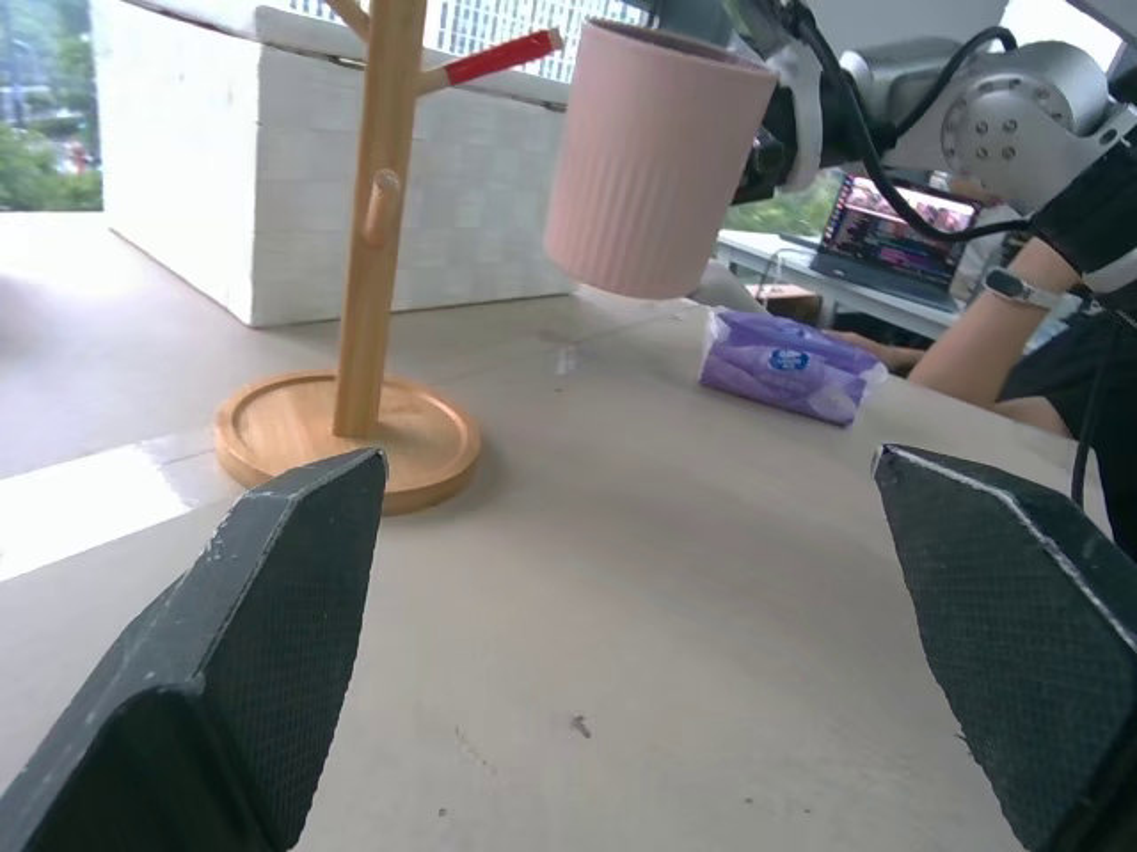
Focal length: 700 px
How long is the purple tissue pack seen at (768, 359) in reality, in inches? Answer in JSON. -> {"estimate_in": 4.7}
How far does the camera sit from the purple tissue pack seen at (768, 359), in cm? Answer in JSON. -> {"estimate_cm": 51.8}
